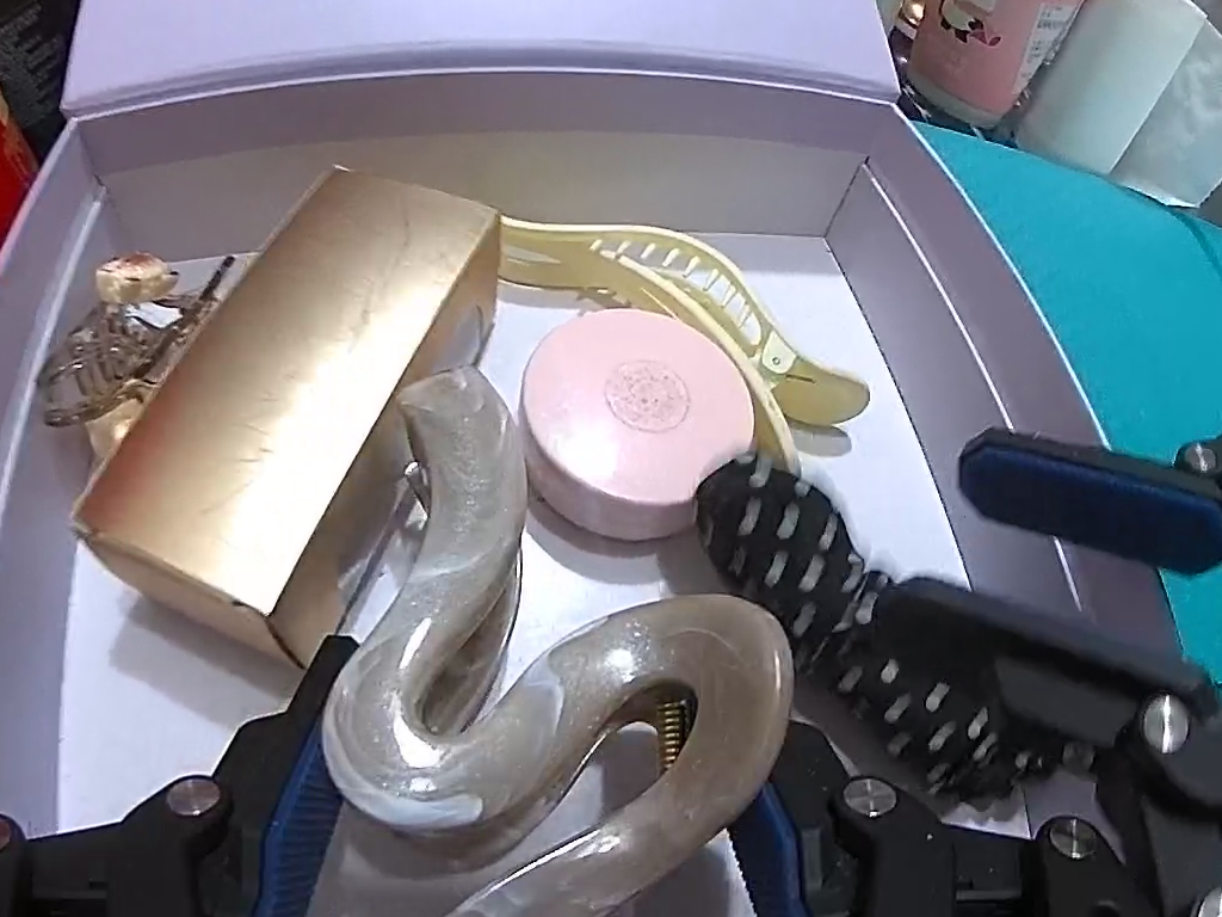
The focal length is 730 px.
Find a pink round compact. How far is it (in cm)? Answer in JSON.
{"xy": [635, 407], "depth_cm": 14.8}
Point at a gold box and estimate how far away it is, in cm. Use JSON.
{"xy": [251, 493], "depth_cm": 11.5}
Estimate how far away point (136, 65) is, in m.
0.142
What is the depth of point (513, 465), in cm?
11.8
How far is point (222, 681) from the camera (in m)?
0.135
